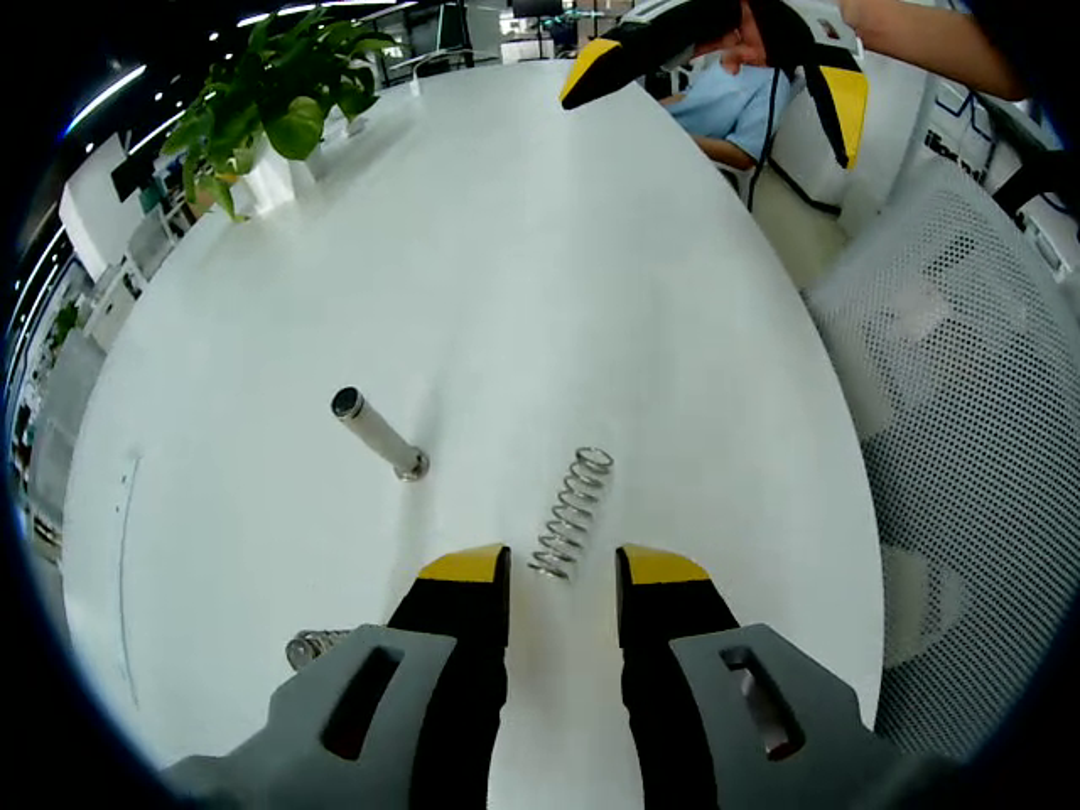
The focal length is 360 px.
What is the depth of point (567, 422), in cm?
15.7
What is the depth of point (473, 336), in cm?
18.5
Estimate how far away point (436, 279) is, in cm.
21.2
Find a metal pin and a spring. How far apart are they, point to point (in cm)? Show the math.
Metal pin: pixel (410, 463), depth ≈ 14.2 cm
Spring: pixel (567, 527), depth ≈ 13.3 cm
Offset in the image plane ≈ 7.0 cm
Depth offset = 14.2 − 13.3 = 0.9 cm
Distance = √(offset in the image plane² + depth offset²) = √(7.0² + 0.9²) = 7.1 cm
